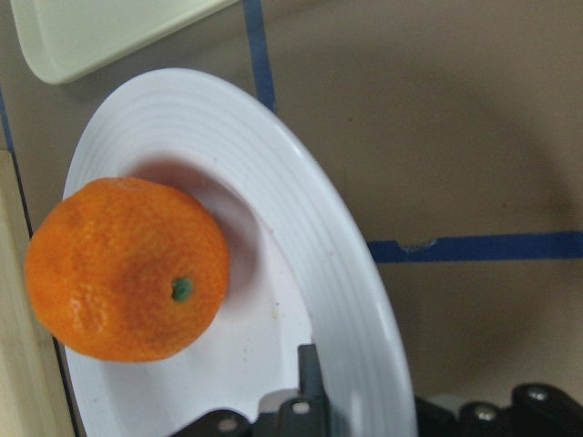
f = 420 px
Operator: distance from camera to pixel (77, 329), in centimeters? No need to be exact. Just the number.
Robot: 13
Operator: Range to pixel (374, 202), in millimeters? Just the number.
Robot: 181
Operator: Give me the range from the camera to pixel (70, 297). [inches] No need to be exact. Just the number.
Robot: 5
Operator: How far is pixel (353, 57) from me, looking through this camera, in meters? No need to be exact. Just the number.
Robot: 0.18
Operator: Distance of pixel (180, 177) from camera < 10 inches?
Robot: yes
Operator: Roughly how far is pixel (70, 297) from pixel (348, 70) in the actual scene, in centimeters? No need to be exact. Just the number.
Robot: 14
